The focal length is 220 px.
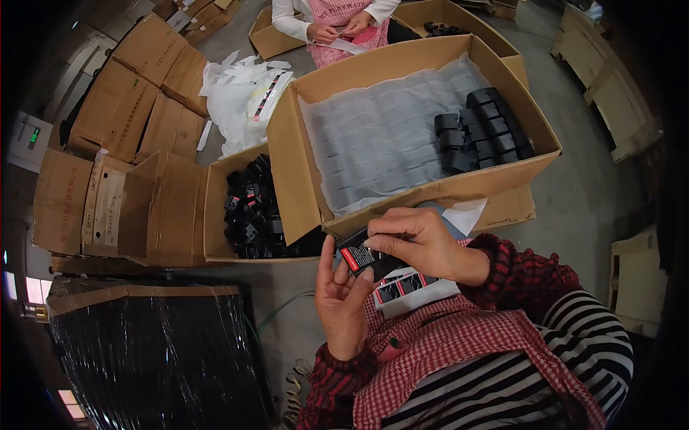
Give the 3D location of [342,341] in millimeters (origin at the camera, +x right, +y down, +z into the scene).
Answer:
(4, 148, 240)

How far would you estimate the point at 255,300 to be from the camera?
1.032 metres

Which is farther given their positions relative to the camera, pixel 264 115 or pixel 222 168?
pixel 222 168

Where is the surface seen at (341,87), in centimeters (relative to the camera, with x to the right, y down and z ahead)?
(0.7, -45.5, 66.6)

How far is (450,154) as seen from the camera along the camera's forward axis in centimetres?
53.9

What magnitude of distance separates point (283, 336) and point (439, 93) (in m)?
1.229

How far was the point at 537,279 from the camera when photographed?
205 mm

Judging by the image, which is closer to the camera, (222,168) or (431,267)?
(431,267)

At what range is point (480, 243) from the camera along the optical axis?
0.878ft

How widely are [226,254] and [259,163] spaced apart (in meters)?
0.486

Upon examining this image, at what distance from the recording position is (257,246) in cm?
83.1

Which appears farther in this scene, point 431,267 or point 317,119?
point 317,119

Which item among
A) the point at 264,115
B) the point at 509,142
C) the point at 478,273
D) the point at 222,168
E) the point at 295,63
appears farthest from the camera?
the point at 295,63

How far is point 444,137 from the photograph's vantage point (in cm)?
55.8

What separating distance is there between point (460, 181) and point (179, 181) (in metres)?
1.062

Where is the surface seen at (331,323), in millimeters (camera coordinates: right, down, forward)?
(-9, 125, 244)

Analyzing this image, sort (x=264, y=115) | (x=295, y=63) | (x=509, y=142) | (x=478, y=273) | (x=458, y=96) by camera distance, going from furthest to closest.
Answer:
(x=295, y=63) > (x=264, y=115) > (x=458, y=96) > (x=509, y=142) > (x=478, y=273)

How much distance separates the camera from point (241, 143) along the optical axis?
41.41 inches

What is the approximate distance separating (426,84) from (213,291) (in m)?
1.152

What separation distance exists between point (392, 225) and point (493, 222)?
54.9cm

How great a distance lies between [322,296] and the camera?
0.261 metres

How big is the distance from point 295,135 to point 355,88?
315mm

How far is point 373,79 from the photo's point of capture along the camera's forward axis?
2.163 ft
